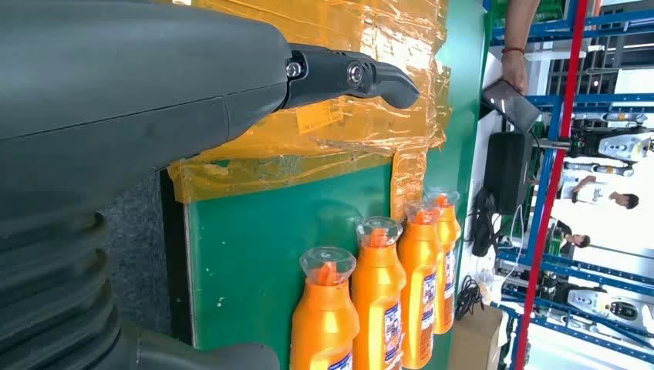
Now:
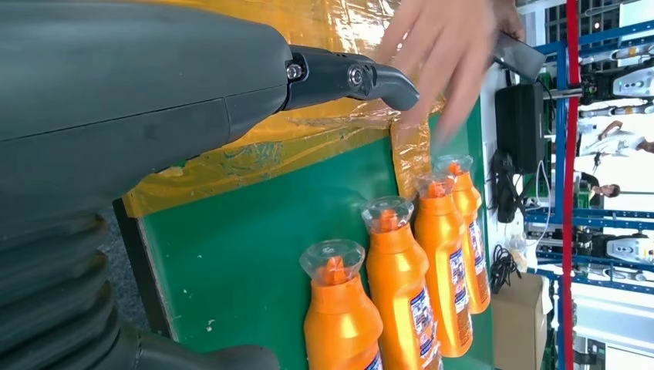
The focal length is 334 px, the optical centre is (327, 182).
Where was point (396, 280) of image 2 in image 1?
[376, 291]
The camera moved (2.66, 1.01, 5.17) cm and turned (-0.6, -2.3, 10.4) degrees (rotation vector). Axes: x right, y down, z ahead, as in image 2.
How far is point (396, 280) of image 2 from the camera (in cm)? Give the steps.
Match in image 1: (376, 291)
Lens distortion: small
With the camera's turn undone = (376, 291) rotated by (0.6, 2.3, -10.4) degrees = (408, 276)
Parallax in x = 408 − 396 = 12 px
Pixels from centre = 408 − 327 = 81 px
Depth = (focal length × move right − pixels from centre × move ahead) ÷ parallax = (334 × 2.66 − 81 × 5.17) ÷ 12 = (888.44 − 418.77) ÷ 12 = 469.67 ÷ 12 = 39.1 cm
